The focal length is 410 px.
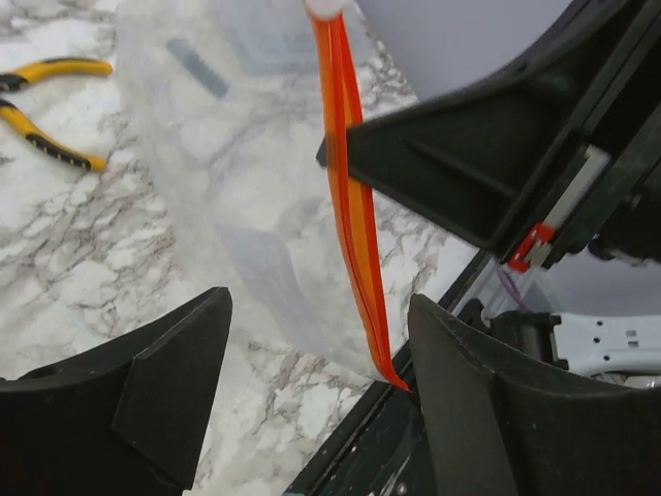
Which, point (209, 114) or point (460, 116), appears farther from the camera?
point (209, 114)

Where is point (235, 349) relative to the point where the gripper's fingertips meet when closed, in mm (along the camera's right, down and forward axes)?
(-87, 74, 239)

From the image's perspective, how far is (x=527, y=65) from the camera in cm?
13.9

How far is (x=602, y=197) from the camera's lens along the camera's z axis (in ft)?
0.43

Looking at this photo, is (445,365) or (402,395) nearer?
(445,365)

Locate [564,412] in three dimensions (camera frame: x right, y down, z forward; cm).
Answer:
(2.7, 1.9, 4.7)

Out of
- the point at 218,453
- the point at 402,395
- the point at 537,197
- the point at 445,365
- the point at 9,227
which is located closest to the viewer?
the point at 445,365

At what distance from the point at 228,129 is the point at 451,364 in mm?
424

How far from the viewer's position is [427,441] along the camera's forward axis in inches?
18.91

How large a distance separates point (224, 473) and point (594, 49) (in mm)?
386

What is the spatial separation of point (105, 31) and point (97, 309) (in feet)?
0.93

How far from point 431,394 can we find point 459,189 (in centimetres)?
8.4

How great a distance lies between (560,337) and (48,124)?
1.735ft

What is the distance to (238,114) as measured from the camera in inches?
18.41

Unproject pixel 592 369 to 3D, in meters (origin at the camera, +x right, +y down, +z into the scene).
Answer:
(0.255, 0.114, 0.393)

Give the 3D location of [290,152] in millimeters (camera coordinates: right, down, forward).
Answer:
(-52, -123, 494)

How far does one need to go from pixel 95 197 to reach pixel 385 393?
1.197ft

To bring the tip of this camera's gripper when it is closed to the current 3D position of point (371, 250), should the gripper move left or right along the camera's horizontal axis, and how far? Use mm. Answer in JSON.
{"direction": "right", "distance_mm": 23}

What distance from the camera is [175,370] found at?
0.322 ft

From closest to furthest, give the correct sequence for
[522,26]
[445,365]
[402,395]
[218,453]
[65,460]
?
[65,460]
[445,365]
[218,453]
[402,395]
[522,26]

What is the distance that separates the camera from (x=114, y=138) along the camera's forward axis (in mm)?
381

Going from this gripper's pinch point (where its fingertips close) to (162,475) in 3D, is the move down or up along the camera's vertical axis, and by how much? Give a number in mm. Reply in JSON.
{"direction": "down", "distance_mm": 33}

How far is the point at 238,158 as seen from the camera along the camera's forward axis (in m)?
0.45

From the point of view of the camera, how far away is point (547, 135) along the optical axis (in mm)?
143

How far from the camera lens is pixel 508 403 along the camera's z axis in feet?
0.20

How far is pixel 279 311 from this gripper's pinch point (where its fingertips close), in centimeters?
28.4

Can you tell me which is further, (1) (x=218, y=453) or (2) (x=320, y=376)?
(2) (x=320, y=376)
